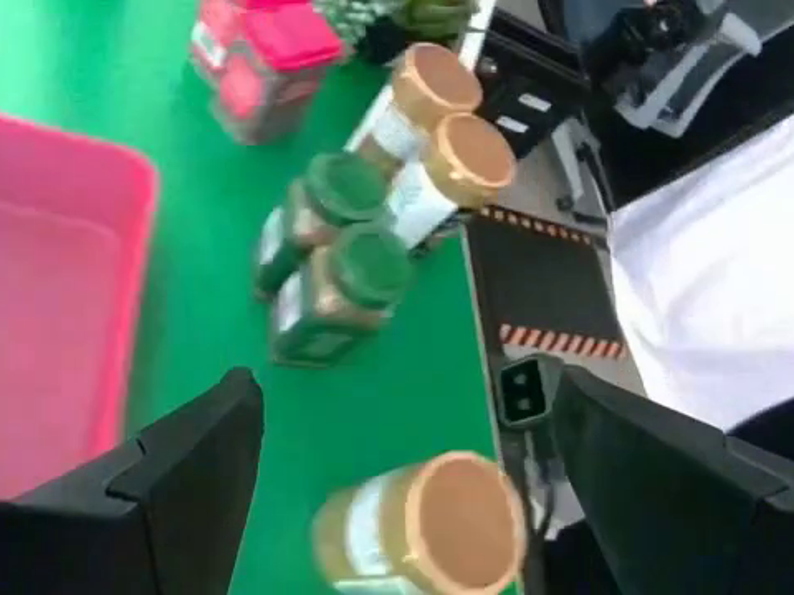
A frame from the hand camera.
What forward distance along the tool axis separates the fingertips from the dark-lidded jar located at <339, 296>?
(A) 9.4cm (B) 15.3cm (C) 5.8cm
(B) 15.3cm
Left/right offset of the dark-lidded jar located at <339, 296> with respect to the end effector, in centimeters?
Left by 1.9cm
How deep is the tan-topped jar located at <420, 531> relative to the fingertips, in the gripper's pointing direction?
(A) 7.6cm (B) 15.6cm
(A) 7.6cm
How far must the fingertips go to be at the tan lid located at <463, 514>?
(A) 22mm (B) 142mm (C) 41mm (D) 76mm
(B) 142mm
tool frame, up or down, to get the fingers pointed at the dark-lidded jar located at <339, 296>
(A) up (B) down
(B) down
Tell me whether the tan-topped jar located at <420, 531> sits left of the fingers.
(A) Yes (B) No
(B) No
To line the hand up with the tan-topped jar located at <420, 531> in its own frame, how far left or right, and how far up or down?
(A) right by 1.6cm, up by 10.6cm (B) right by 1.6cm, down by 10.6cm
(B) right by 1.6cm, down by 10.6cm
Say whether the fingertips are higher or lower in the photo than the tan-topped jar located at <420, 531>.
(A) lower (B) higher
(B) higher
